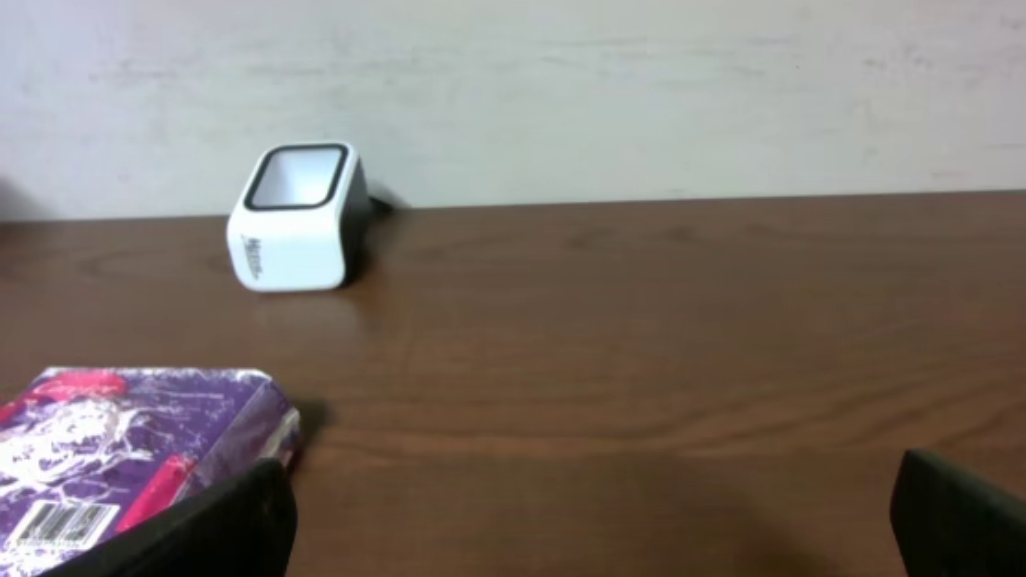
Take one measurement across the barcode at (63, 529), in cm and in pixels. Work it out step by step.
Real size ≈ 1.7 cm
Edge pixels: (63, 547), (65, 503)
Size in pixels = √((65 − 63)² + (547 − 503)²) = 44 px
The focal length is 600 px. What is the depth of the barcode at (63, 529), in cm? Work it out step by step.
Depth = focal length × real size ÷ size in pixels = 600 × 1.7 ÷ 44 = 23.2 cm
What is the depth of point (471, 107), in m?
0.568
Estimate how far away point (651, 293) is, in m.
0.460
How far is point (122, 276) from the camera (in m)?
0.520
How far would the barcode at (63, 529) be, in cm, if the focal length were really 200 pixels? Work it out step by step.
Depth = focal length × real size ÷ size in pixels = 200 × 1.7 ÷ 44 = 7.7 cm
